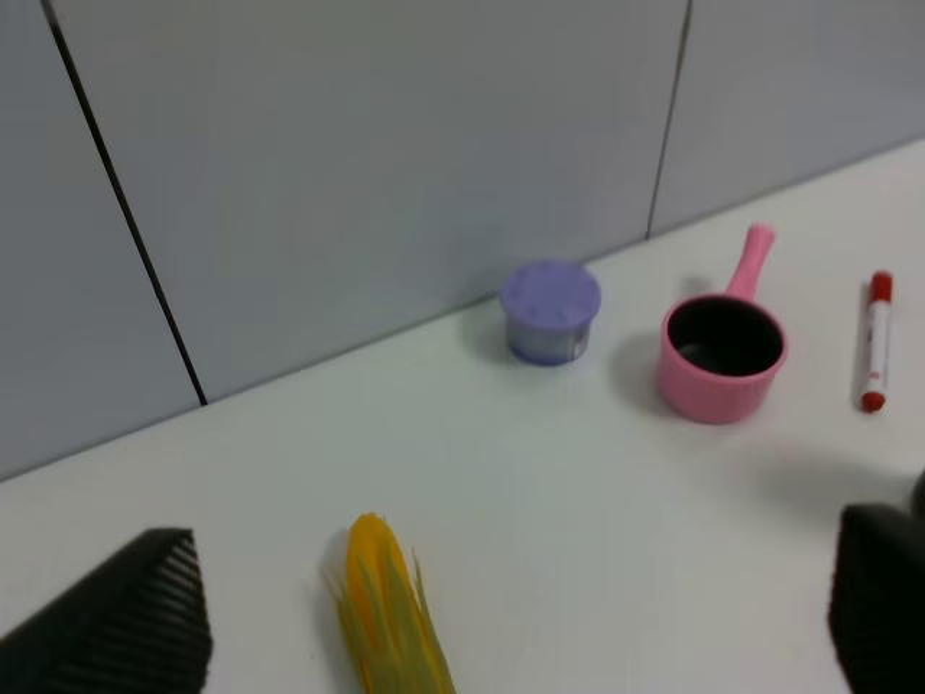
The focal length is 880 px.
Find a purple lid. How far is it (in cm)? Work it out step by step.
Location: (551, 295)
Endpoints: (500, 295), (600, 295)
Apparent size = 600 - 500 = 100 px
Real size ≈ 7.4 cm
Distance = focal length * real size / apparent size = 880 * 7.4 / 100 = 65.1 cm
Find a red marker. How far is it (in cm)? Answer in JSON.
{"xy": [882, 285], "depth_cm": 72.1}
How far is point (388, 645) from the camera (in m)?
0.480
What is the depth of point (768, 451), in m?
0.615
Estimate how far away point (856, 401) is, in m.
0.648
